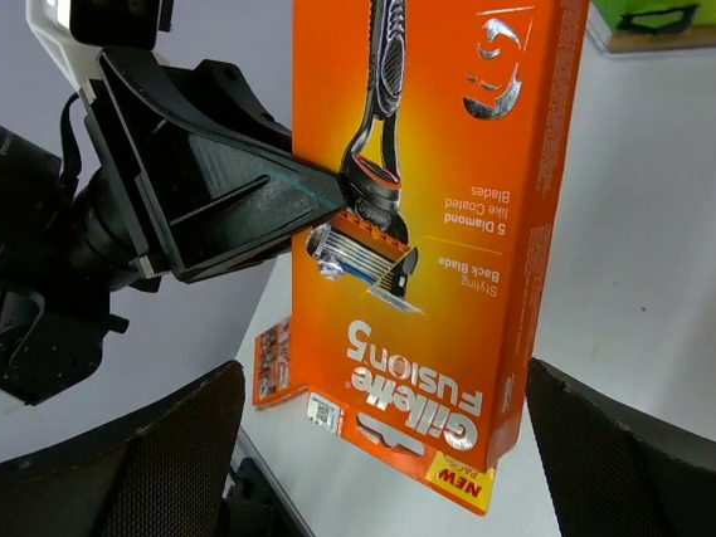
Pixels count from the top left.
With respect to the fingers, the orange pack @ (418,286) is located on the right.
